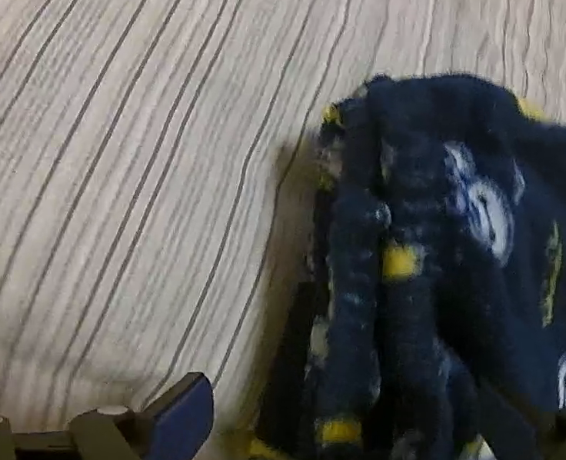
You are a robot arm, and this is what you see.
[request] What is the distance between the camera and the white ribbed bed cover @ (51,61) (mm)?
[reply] 215 mm.
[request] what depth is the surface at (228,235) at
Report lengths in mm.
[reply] 241 mm.
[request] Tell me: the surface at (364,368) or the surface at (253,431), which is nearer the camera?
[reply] The surface at (364,368).
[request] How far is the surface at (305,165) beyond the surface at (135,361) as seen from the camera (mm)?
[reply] 48 mm.
